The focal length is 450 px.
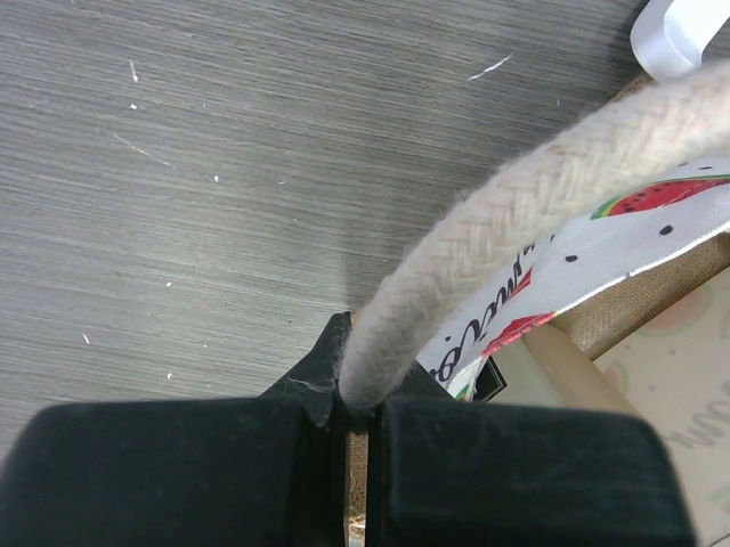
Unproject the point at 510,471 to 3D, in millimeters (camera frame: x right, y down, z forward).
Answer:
(10, 14, 32)

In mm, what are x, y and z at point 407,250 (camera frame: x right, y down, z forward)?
(25, -15, 265)

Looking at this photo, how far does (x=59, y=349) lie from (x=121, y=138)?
0.476 feet

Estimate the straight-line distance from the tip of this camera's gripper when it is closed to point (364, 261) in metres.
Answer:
0.120

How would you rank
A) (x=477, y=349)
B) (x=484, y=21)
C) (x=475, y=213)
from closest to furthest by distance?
(x=475, y=213)
(x=477, y=349)
(x=484, y=21)

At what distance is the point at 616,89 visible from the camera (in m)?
0.236

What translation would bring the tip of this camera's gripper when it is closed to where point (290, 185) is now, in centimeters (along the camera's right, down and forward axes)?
(-4.0, -6.8, 10.2)

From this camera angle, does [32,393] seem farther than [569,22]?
Yes

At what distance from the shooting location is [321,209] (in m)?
0.256

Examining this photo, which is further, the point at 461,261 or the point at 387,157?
the point at 387,157

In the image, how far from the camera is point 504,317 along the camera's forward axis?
0.145m

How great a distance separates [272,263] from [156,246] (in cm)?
6.8

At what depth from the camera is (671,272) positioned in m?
0.266

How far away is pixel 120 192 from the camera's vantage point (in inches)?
9.90

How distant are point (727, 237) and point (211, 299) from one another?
313 millimetres

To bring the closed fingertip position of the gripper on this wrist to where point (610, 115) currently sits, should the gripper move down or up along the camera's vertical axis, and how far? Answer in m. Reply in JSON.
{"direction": "up", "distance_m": 0.038}

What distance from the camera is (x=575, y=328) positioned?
0.913 feet

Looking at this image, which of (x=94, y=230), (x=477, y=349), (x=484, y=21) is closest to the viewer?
(x=477, y=349)

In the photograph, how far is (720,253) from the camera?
26.5cm

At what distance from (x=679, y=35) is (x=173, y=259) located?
28.4 centimetres

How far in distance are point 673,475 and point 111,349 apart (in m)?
0.316

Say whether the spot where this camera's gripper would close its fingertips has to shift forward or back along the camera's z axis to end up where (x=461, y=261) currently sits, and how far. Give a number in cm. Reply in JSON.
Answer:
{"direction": "back", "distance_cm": 8.7}

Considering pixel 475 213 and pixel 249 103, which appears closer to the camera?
pixel 475 213

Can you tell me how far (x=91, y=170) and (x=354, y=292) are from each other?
0.164 meters

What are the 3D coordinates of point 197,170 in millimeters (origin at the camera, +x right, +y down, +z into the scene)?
(-93, -59, 248)

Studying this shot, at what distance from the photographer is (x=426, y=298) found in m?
0.067

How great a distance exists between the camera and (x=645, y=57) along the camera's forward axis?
0.674 ft
